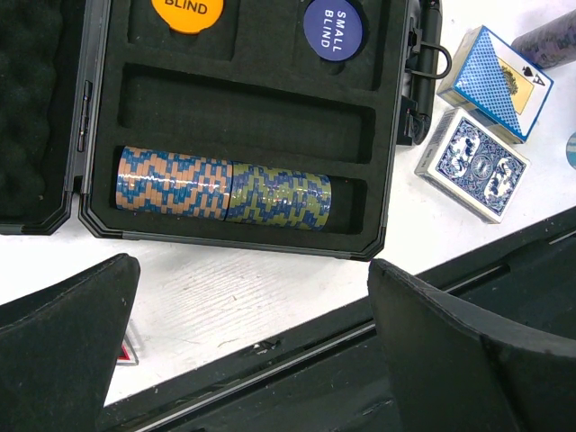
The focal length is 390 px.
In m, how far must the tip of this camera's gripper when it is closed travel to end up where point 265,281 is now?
0.173

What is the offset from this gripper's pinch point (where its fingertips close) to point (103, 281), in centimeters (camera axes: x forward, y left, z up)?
(-3.2, 4.3, -0.1)

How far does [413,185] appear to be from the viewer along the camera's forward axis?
1.166 feet

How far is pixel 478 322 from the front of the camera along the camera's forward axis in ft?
0.280

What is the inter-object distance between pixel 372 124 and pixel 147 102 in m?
0.159

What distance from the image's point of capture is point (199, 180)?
0.234 m

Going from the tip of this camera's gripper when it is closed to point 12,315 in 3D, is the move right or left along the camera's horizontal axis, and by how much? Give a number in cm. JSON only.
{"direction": "left", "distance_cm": 4.7}

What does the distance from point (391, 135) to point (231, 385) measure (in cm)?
23.4

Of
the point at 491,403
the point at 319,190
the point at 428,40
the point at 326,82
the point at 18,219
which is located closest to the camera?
the point at 491,403

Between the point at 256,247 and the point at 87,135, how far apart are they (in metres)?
0.127

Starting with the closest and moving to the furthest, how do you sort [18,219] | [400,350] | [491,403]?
[491,403] → [400,350] → [18,219]

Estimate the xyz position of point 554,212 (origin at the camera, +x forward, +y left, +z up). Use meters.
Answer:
(0.403, -0.267, 0.003)

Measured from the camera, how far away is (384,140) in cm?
28.8

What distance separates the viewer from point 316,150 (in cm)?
29.3

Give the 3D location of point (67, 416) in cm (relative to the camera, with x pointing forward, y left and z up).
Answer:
(9.5, 5.7, -5.2)

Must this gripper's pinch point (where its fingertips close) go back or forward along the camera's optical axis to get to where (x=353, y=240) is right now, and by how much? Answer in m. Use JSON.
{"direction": "forward", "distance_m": 0.135}

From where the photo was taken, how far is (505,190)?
36.1cm

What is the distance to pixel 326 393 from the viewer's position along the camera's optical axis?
0.336m

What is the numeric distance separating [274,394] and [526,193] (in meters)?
0.307

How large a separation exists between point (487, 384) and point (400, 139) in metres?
0.245

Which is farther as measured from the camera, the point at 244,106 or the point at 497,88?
the point at 497,88

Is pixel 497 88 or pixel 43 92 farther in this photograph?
pixel 497 88

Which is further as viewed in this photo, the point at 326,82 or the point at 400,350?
the point at 326,82

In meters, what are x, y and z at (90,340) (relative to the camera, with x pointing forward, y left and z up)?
(0.108, 0.057, -0.036)

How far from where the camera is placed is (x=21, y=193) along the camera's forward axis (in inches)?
8.49

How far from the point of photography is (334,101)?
0.277m

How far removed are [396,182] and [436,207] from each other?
0.047 m
